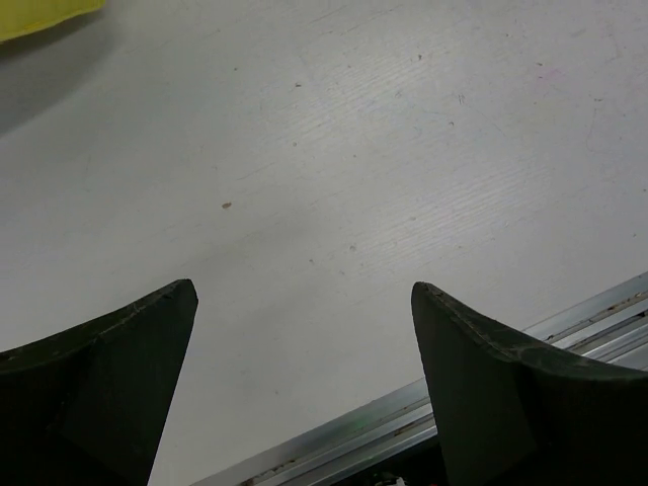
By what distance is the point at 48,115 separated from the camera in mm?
292

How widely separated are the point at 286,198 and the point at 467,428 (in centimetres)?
24.0

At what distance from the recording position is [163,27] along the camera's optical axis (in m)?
0.28

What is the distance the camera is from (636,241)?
0.34m

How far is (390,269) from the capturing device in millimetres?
328

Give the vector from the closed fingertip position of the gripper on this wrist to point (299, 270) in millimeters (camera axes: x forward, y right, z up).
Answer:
(174, -9, -3)

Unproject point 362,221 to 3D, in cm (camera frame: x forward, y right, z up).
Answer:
(31.9, 3.7, 2.0)

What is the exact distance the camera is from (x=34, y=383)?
0.224ft

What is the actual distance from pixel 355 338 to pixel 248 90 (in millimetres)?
216

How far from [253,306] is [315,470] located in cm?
17.0

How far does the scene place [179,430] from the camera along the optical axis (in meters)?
0.34

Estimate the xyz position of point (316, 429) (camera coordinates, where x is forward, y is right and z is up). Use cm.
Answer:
(35.3, 0.0, -16.3)

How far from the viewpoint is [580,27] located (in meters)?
0.30

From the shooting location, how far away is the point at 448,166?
31.5cm

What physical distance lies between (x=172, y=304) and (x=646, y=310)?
408mm

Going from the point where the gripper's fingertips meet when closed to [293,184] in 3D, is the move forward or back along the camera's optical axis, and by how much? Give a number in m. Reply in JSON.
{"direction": "forward", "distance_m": 0.161}

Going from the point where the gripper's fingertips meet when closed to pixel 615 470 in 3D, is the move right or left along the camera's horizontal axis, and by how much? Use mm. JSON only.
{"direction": "right", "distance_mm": 45}

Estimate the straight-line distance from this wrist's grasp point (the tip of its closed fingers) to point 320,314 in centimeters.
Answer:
18.6

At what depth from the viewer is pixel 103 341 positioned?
8.9 centimetres

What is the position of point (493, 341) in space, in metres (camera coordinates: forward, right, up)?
(0.088, 0.040, -0.021)

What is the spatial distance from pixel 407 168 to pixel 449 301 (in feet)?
0.69

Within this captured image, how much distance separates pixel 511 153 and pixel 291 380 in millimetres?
261
